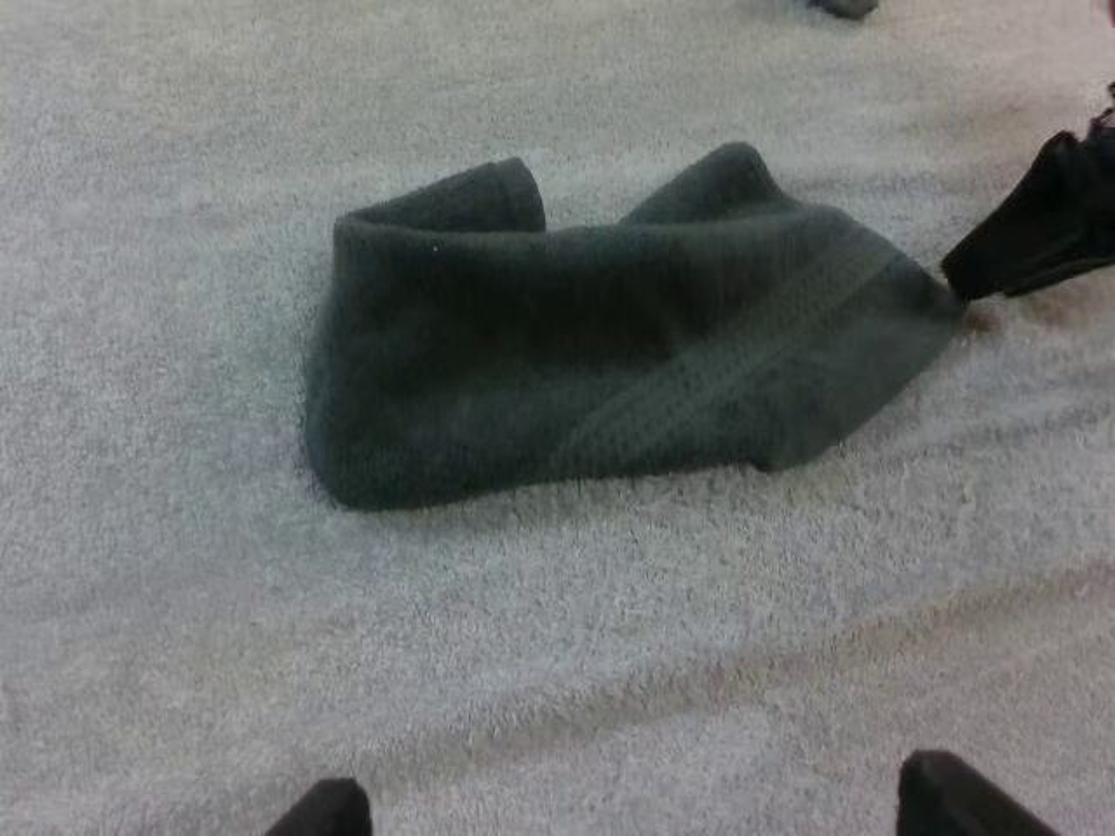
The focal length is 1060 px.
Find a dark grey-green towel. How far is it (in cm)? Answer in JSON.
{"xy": [593, 349], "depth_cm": 33.8}
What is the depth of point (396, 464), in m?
0.31
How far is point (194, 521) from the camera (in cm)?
29.3
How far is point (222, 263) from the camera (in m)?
0.33
